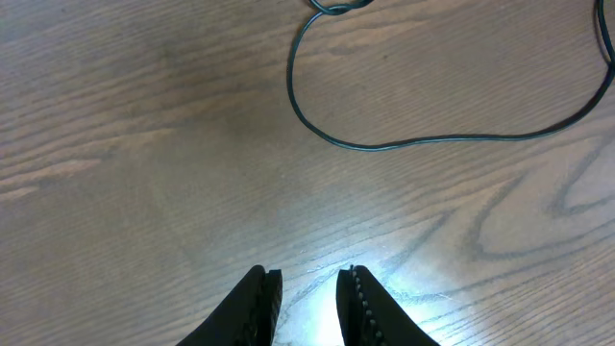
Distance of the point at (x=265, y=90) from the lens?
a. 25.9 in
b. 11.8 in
b
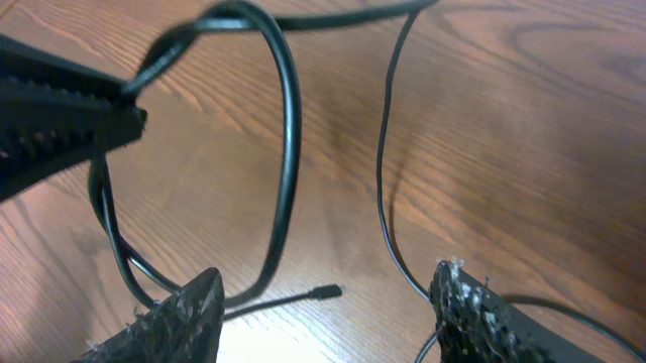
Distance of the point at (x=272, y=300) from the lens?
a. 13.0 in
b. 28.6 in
a
